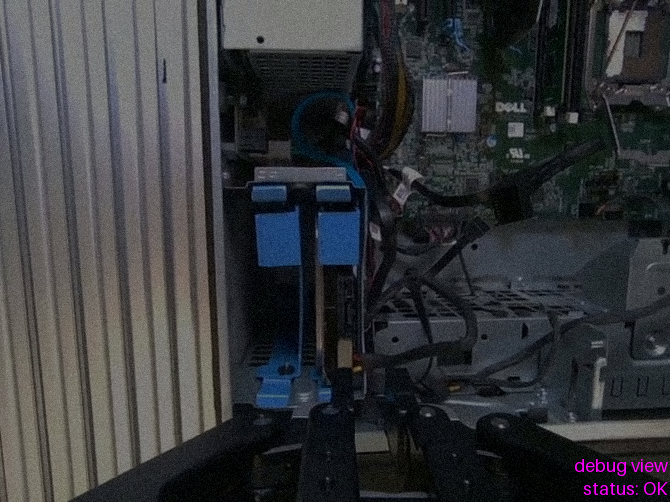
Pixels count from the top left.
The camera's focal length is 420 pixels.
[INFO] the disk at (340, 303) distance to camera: 8.4 inches.
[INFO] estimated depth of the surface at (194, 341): 14.3 inches.
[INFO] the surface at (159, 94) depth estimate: 13.2 inches.
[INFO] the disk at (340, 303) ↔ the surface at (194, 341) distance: 8.0 inches.
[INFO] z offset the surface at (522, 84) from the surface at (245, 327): 2.3 inches.
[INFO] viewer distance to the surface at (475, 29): 12.8 inches.
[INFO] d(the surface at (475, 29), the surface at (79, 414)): 18.4 inches.
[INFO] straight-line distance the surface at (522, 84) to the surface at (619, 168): 4.4 inches.
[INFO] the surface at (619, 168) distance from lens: 13.7 inches.
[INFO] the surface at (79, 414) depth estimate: 14.3 inches.
